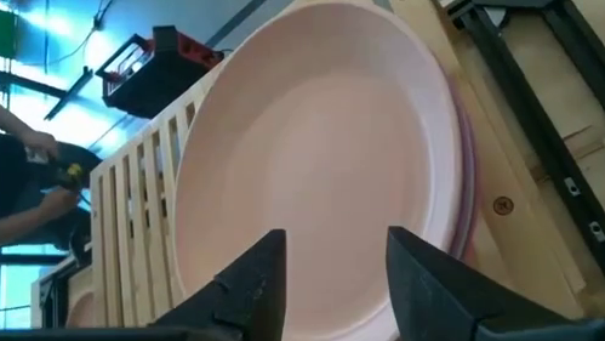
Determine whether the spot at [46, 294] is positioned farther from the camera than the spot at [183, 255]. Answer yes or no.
Yes
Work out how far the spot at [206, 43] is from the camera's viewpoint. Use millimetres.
2134
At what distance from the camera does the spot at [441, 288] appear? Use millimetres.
70
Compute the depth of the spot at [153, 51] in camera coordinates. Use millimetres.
1663
